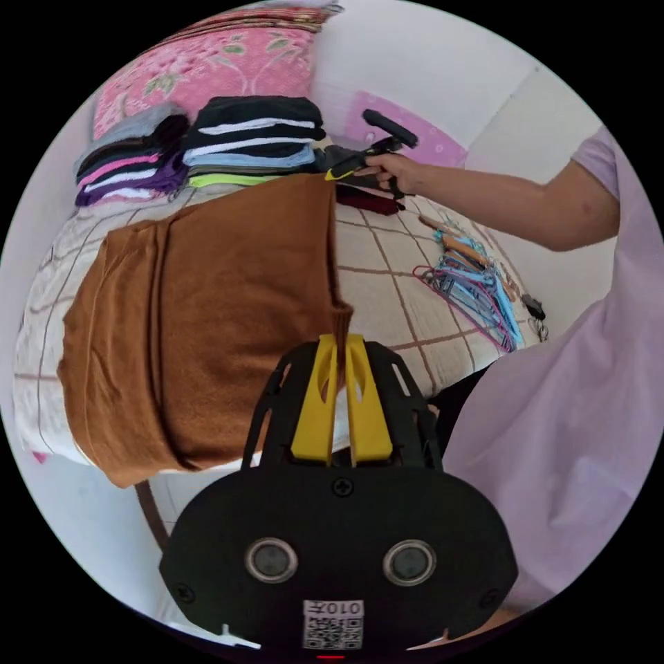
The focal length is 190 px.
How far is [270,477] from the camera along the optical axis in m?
0.048

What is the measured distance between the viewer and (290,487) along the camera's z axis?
0.046 metres

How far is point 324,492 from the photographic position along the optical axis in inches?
1.79

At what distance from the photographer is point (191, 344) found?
151 millimetres

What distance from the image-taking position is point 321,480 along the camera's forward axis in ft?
0.158

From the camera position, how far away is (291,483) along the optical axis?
0.047 meters

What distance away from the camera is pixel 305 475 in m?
0.049
